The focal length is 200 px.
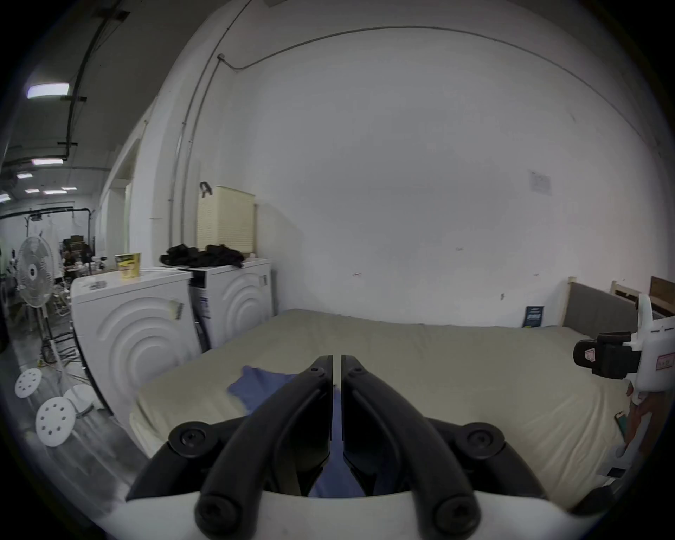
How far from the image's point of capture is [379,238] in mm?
1219

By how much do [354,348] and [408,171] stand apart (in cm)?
107.1

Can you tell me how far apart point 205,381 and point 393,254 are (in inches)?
45.44

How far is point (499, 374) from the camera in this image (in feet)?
1.735

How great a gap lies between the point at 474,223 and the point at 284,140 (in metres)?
1.490

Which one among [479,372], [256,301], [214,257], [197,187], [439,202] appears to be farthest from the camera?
[197,187]

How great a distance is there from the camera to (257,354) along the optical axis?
2.429 ft

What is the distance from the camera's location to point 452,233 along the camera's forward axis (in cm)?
106.9

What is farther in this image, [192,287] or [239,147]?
[239,147]

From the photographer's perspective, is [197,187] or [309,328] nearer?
[309,328]

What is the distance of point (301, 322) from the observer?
111.4cm

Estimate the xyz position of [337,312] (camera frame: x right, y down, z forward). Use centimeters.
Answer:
(-0.2, 28.6, 136.7)

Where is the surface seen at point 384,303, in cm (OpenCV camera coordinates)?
(29.9, 21.3, 125.3)

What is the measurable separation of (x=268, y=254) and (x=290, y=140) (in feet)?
3.036

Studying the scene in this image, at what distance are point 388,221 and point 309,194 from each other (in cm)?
57.6

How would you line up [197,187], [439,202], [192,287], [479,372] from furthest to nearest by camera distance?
[197,187], [439,202], [192,287], [479,372]

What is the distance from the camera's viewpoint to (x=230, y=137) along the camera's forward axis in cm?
150.9

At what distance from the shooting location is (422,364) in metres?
0.687

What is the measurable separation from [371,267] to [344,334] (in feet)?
1.564

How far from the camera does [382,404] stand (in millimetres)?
63

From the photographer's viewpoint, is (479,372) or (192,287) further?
(192,287)

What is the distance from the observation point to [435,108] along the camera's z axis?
95.5cm

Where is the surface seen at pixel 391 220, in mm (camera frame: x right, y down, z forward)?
(333, -308, 1181)
